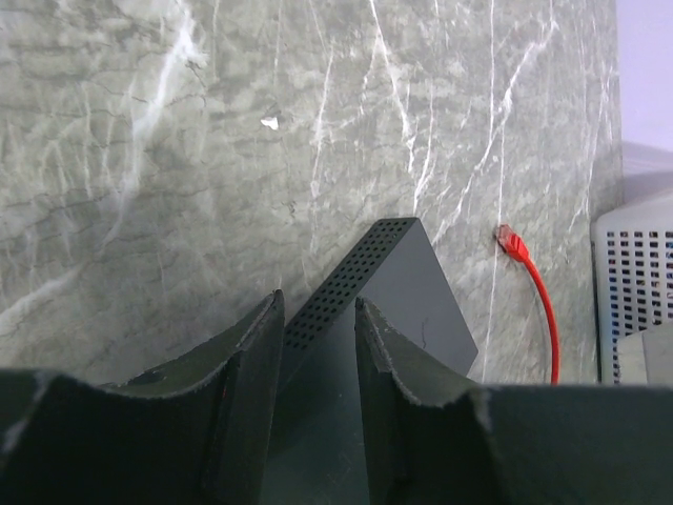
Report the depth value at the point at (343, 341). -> The point at (343, 341) appears at a camera distance of 16.8 cm.
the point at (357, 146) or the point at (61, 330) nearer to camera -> Out of the point at (357, 146) and the point at (61, 330), closest to the camera is the point at (61, 330).
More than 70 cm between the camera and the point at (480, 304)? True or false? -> false
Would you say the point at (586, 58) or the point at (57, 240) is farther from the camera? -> Between the point at (586, 58) and the point at (57, 240), the one lying at greater depth is the point at (586, 58).
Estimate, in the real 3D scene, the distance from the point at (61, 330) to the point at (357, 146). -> The direct distance between the point at (61, 330) and the point at (357, 146) works out to 14.8 cm.
